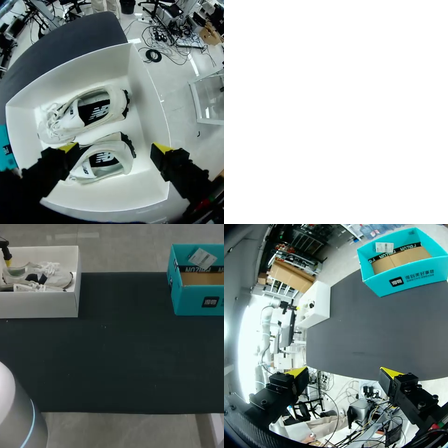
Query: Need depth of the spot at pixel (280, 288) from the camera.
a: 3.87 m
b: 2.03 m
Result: a
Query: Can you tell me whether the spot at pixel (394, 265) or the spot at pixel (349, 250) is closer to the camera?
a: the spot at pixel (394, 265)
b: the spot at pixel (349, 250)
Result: a
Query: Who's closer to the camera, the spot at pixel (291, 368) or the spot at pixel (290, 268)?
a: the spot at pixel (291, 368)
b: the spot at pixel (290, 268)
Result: b
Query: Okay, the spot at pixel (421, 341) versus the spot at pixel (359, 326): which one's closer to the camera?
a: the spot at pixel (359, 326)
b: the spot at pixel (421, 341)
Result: b
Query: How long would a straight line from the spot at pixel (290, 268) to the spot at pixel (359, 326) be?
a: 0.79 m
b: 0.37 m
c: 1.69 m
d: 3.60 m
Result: d
